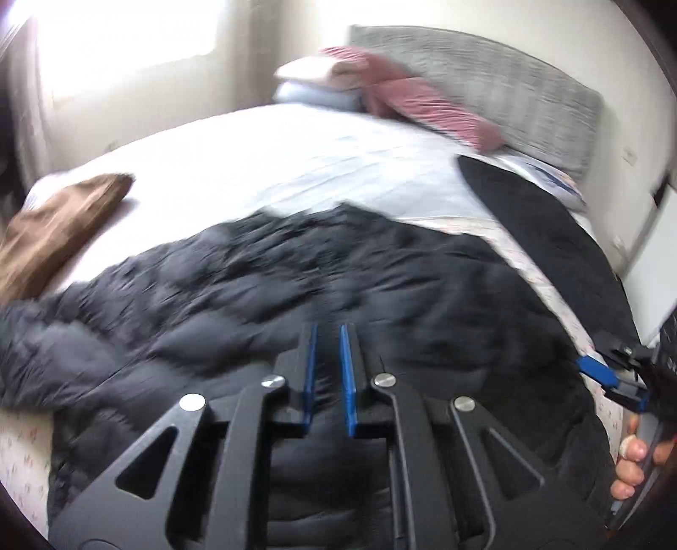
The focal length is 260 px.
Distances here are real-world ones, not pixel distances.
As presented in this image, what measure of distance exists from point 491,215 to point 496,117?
103.3 cm

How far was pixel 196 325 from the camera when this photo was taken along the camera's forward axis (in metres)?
0.22

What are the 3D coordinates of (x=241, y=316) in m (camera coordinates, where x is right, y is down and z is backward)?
(-0.084, 0.045, -0.236)

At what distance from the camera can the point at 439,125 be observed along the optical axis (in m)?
0.96

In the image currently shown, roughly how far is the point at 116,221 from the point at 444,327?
58.7cm

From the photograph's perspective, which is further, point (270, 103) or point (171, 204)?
point (270, 103)

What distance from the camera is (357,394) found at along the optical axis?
0.07m

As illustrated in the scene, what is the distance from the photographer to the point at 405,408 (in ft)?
0.20

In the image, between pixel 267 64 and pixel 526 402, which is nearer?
pixel 526 402

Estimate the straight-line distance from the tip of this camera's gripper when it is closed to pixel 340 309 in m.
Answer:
0.13

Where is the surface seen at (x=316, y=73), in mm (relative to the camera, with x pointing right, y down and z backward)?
(-61, -969, -1004)

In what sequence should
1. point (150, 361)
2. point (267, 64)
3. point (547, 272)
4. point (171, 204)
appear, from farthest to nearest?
point (267, 64), point (171, 204), point (547, 272), point (150, 361)

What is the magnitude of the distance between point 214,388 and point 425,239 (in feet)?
1.06

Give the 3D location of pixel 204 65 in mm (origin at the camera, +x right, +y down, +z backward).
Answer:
(-948, -1550, -1323)

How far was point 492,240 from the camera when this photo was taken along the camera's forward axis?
41.3 cm

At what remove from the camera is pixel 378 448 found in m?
0.15

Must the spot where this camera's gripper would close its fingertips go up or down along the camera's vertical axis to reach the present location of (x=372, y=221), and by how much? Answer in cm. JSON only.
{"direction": "up", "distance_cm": 10.7}

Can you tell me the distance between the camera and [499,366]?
18.9 centimetres

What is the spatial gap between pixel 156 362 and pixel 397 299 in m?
0.24

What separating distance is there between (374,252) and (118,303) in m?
0.32

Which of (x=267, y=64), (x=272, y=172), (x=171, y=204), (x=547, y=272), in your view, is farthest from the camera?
(x=267, y=64)

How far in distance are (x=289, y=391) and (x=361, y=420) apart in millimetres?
23

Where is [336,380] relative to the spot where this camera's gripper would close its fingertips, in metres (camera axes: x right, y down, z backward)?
(0.006, 0.052, -0.059)

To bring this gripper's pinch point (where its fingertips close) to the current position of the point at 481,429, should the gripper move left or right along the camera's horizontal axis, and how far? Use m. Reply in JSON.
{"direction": "right", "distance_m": 0.040}

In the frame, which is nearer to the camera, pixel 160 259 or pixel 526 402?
pixel 526 402

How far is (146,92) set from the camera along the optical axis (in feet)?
3.72

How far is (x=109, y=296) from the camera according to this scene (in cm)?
22.0
